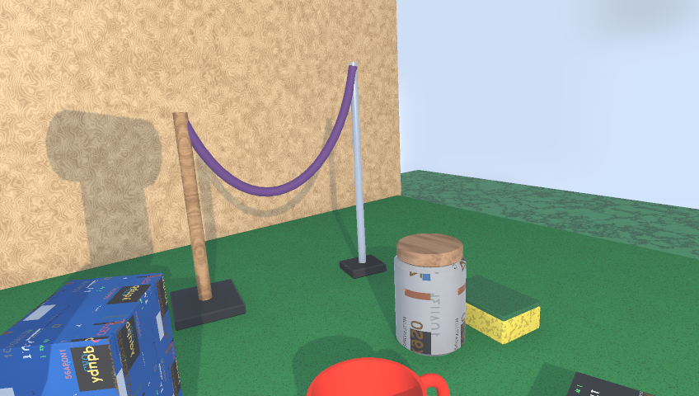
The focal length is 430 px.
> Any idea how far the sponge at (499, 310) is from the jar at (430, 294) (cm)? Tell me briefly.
Looks like 10.2 centimeters.
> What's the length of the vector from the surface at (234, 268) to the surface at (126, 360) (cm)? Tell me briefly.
It comes to 52.0 centimeters.
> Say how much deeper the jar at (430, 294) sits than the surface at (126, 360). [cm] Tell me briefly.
Roughly 20.5 centimeters.
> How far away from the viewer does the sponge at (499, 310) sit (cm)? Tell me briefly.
It's roughly 50.3 centimeters from the lens.
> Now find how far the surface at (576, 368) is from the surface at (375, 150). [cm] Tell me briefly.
80.8 centimeters or so.
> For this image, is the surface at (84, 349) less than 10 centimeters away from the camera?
no
